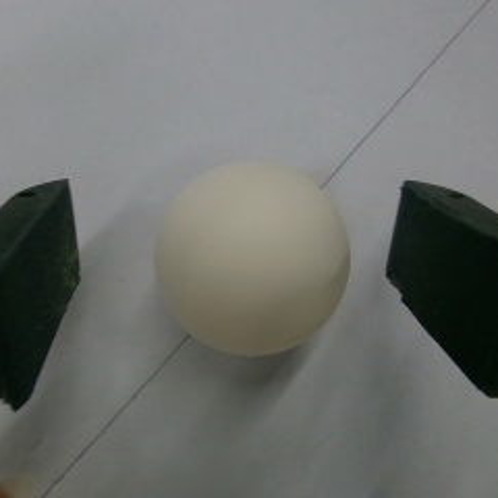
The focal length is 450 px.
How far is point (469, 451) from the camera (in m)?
0.106
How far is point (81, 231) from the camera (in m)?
0.113
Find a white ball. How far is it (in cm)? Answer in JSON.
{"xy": [252, 243], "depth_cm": 7.7}
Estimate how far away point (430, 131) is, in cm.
13.4
